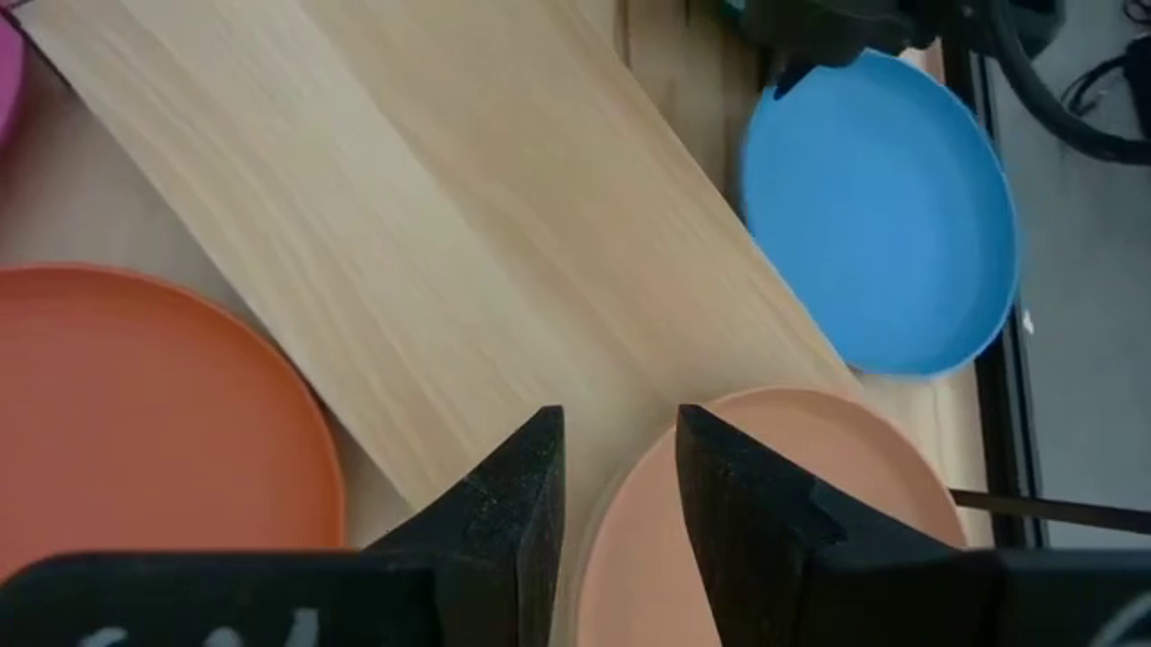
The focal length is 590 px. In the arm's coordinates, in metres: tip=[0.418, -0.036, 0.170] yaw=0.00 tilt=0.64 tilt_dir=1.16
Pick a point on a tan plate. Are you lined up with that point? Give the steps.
Tan plate: at (648, 554)
Spot straight below the gripper: (502, 444)
Gap right in the picture ≈ 0.062 m
Gap up in the picture ≈ -0.044 m
Picture right, in the arm's axes = (cos(yaw), sin(yaw)) = (cos(0.00), sin(0.00)) = (1.000, 0.000)
Picture up, in the arm's axes = (-sin(yaw), cos(yaw)) = (0.000, 1.000)
Move = gap right × picture right + gap up × picture up = 0.062 × (1.000, 0.000) + (-0.044) × (0.000, 1.000) = (0.062, -0.044) m
Target = tip + move = (0.418, -0.036) + (0.062, -0.044) = (0.480, -0.080) m
Length of the move = √(0.062² + (-0.044)²) = 0.076 m
Lined up (within 0.02 m)? 0.076 ≥ 0.02, so no
